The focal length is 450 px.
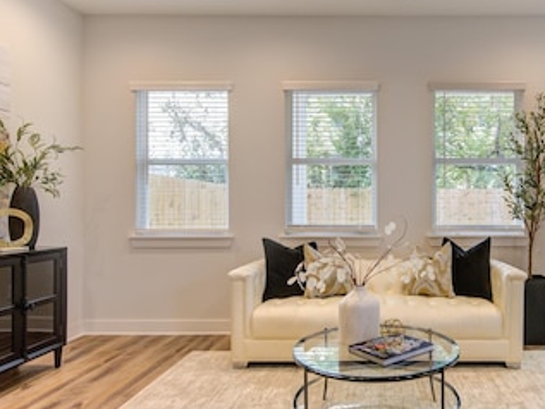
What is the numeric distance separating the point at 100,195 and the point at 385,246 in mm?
2720

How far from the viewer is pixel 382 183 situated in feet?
13.6

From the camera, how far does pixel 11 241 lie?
3.70 meters

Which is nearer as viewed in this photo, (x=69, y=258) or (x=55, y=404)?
(x=55, y=404)

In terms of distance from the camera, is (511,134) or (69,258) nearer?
(511,134)

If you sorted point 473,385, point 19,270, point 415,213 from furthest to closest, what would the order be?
point 415,213
point 19,270
point 473,385

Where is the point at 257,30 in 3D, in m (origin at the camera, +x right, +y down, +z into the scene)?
(-0.10, -1.64, 4.41)

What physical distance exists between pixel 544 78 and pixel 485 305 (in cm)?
226

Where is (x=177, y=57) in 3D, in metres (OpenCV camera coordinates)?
(-0.82, -1.39, 4.59)

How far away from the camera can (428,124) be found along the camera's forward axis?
4050mm

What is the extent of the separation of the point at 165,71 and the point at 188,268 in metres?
1.87

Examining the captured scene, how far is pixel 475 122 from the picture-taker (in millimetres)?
3999

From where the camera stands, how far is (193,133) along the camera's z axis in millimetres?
4611

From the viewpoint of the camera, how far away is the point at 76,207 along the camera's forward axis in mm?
4682

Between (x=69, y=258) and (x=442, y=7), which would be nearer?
(x=442, y=7)

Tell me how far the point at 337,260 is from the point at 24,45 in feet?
9.94

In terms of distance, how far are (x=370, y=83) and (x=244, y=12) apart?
1327 millimetres

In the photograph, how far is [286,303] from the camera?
3.49m

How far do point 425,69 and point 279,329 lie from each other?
105 inches

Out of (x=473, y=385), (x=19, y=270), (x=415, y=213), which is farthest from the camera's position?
(x=415, y=213)

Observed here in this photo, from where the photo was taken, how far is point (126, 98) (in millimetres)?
4705

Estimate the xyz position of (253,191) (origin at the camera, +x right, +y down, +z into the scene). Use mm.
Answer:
(-126, -123, 4425)

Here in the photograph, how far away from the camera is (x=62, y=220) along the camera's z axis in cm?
451
